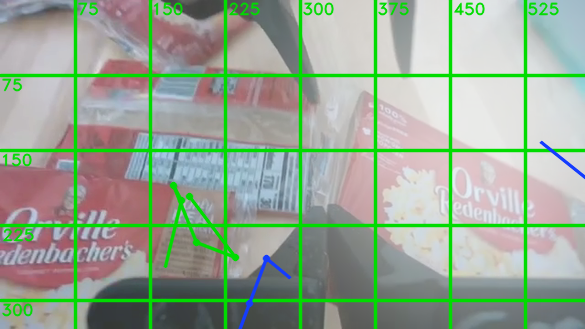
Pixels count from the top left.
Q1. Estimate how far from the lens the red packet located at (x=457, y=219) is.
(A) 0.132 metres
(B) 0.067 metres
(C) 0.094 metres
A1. A

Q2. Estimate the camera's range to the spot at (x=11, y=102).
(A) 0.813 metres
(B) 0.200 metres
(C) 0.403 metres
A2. B

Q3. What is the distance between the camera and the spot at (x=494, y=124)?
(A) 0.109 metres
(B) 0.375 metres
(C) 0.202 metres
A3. C

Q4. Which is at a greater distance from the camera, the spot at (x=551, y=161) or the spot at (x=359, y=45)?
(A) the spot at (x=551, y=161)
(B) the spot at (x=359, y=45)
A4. B

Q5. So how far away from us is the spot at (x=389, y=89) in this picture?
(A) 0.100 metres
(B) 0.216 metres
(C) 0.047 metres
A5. B

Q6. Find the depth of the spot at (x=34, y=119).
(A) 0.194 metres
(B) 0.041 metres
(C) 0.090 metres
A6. A

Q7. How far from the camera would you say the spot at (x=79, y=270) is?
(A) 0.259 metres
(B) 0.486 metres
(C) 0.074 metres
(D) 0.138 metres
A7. D

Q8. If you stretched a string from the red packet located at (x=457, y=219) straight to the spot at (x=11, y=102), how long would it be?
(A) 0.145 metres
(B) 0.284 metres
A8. B

